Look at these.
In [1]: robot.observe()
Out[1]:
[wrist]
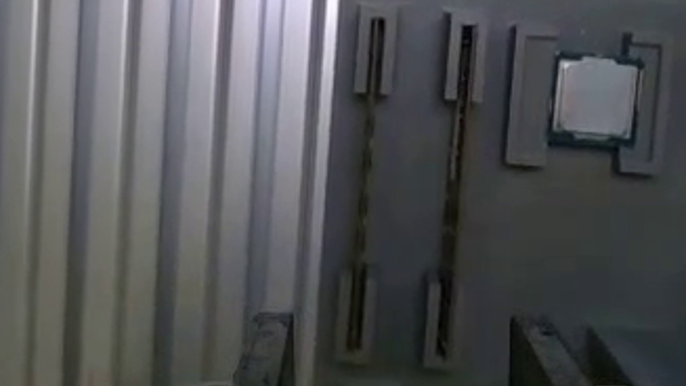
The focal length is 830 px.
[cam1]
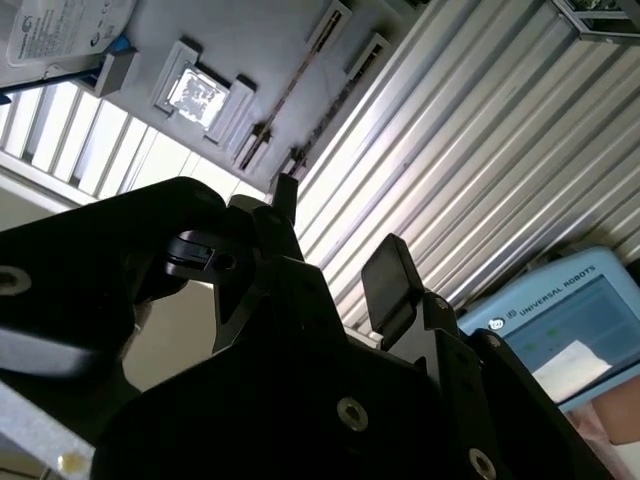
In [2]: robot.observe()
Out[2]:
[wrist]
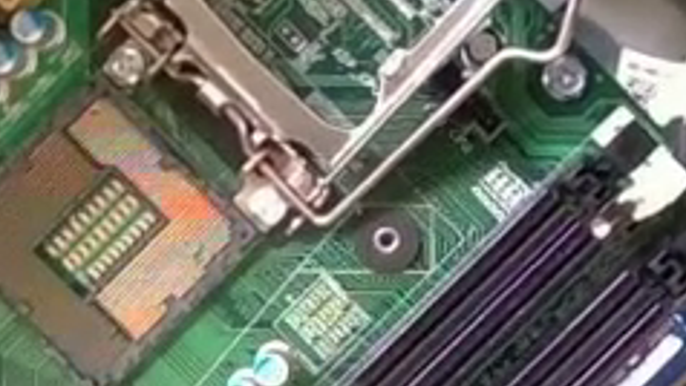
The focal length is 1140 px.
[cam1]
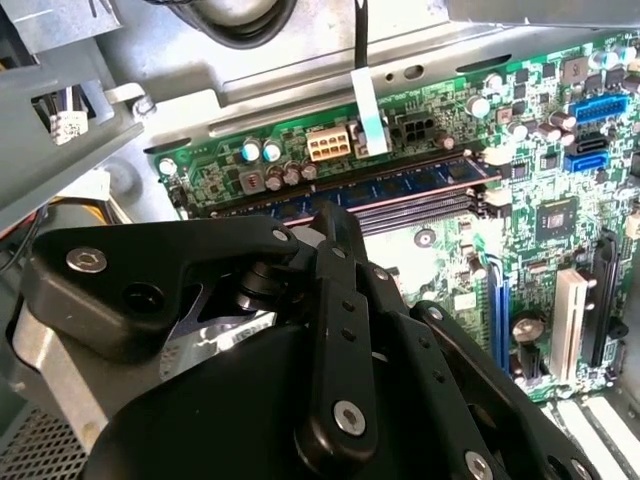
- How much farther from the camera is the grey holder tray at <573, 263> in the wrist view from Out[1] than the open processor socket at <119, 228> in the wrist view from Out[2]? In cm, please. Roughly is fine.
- 14 cm
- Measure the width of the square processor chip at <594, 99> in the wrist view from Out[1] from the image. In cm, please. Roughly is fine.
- 3 cm
